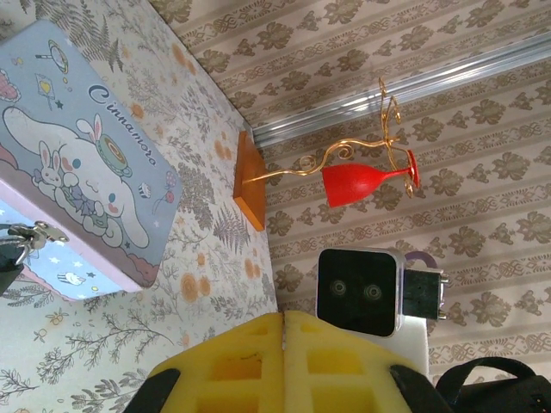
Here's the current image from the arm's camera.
The estimated depth of point <381, 255> from the camera is 0.165m.
Measured from the camera, point <58, 16> sits behind point <94, 215> by 0.114m.
Between point <366, 15> and point <468, 146>, the one more in the foreground is point <366, 15>.
The distance between the lens and point <144, 391> is 0.057m.
Point <176, 150> appears at a camera distance of 0.503m.
